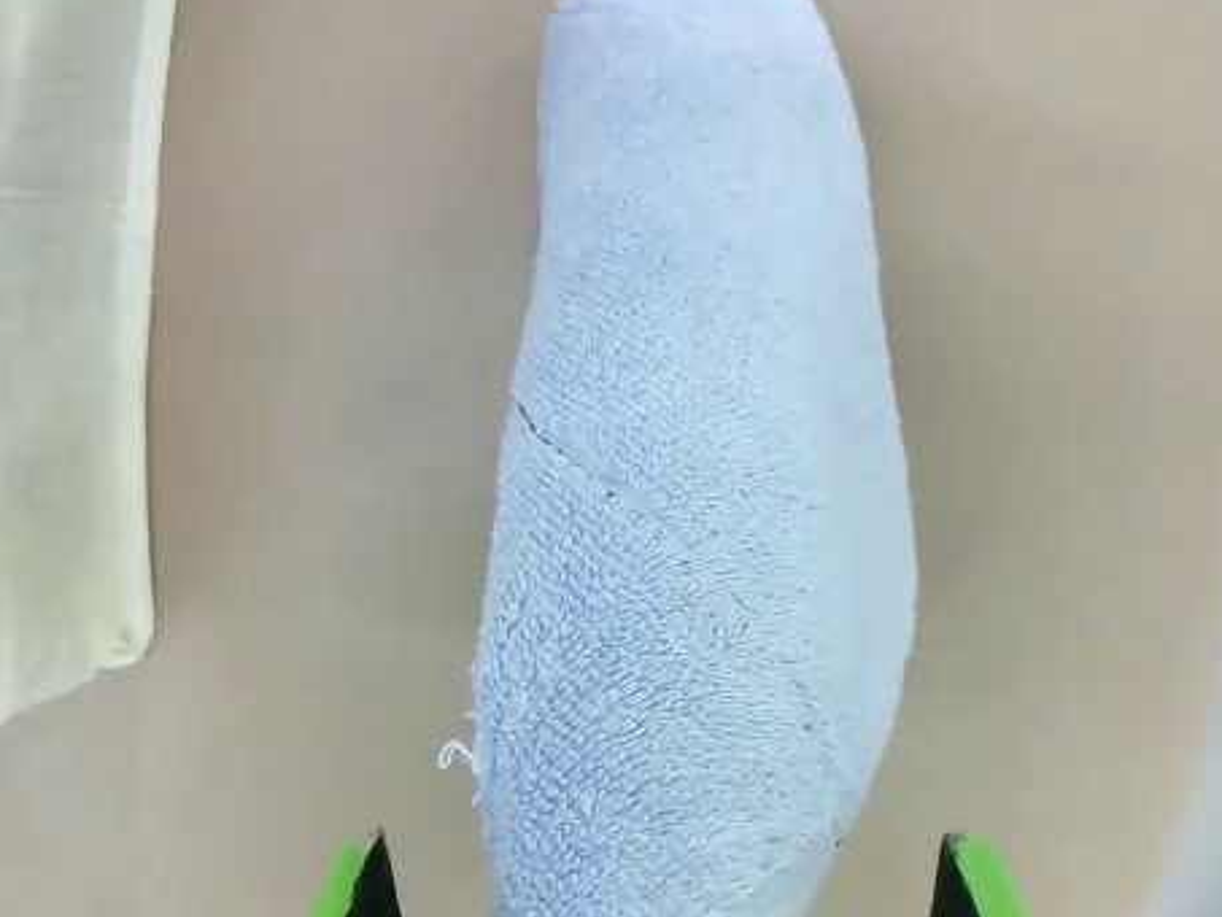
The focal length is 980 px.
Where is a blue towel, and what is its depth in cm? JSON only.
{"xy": [702, 594], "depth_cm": 12.8}
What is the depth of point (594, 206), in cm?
16.5
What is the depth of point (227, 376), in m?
0.258
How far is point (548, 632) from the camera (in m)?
0.129
